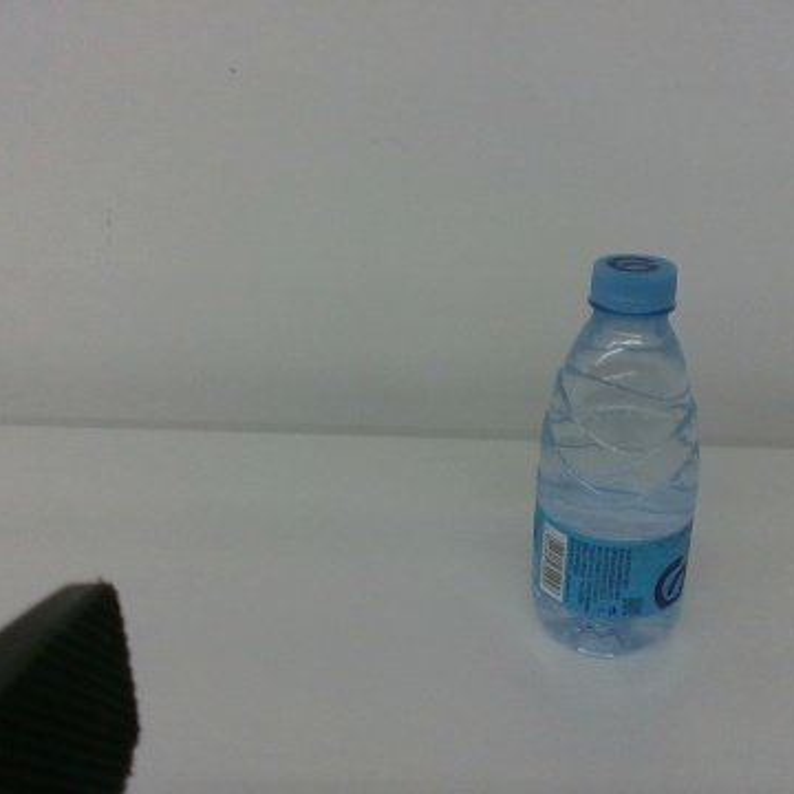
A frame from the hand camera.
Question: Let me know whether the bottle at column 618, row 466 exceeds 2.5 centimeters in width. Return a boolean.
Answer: True

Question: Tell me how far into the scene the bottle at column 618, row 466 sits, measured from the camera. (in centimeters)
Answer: Around 37.0 centimeters.

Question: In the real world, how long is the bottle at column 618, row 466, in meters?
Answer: Around 0.161 meters.

